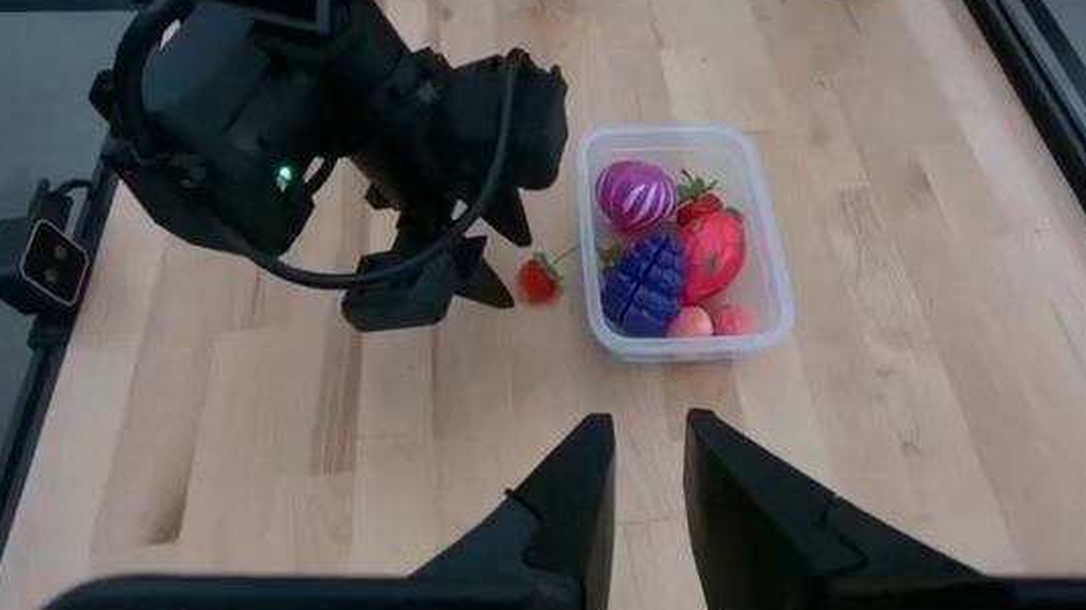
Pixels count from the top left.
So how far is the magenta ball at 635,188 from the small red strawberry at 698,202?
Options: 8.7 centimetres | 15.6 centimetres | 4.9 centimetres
4.9 centimetres
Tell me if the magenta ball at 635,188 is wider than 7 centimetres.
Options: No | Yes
No
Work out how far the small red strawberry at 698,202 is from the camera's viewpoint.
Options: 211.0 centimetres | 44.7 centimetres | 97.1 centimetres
44.7 centimetres
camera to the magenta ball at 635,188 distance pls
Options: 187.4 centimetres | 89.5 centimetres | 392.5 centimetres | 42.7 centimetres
42.7 centimetres
